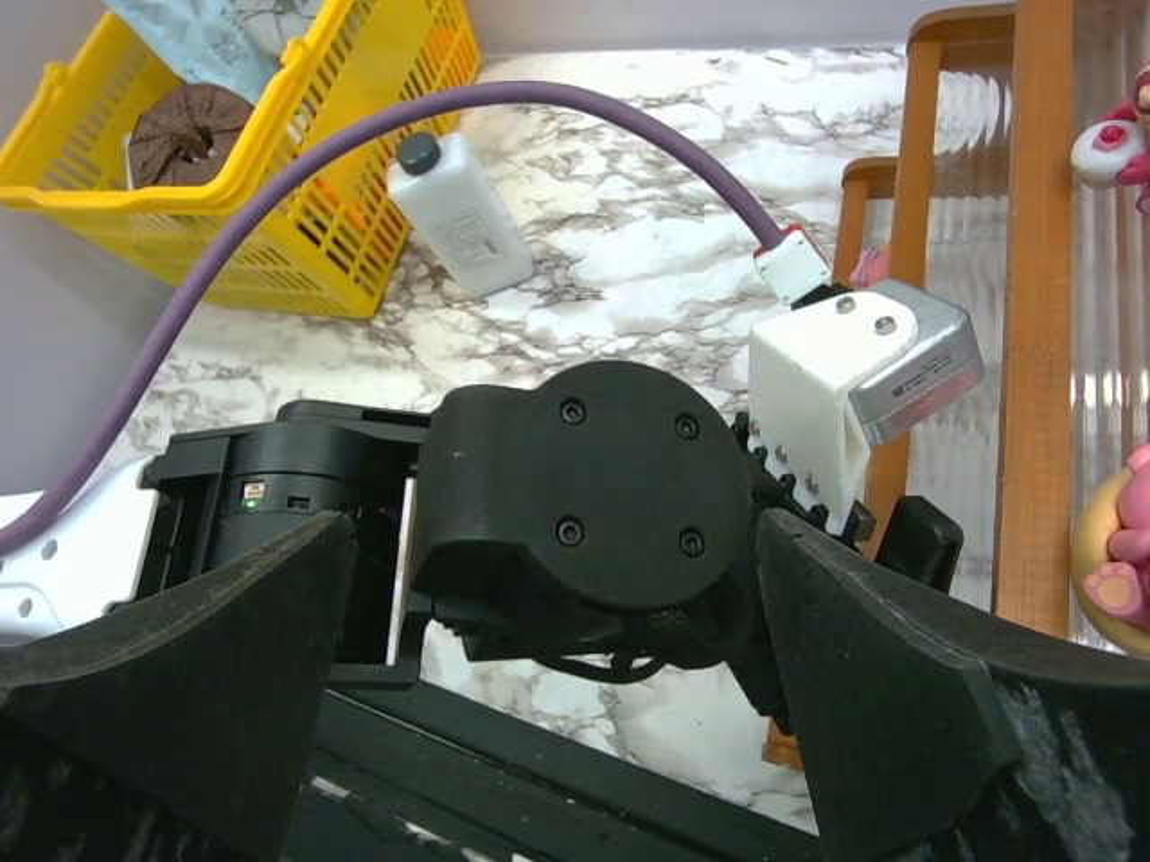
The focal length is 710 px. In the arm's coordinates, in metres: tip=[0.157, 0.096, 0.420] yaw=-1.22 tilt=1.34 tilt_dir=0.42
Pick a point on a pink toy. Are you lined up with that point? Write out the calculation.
Pink toy: pixel (1116, 584)
Spot straight below the gripper: (551, 528)
Error right in the image ≈ 0.134 m
Error up in the image ≈ -0.001 m
Image right, in the arm's axes = (cos(yaw), sin(yaw)) = (cos(-1.22), sin(-1.22)) = (0.344, -0.939)
Image up, in the arm's axes = (-sin(yaw), cos(yaw)) = (0.939, 0.344)
Move = error right × image right + error up × image up = 0.134 × (0.344, -0.939) + (-0.001) × (0.939, 0.344) = (0.045, -0.126) m
Target = tip + move = (0.157, 0.096) + (0.045, -0.126) = (0.202, -0.030) m
Length of the move = √(0.045² + (-0.126)²) = 0.134 m
Lined up (within 0.02 m)? 0.134 ≥ 0.02, so no
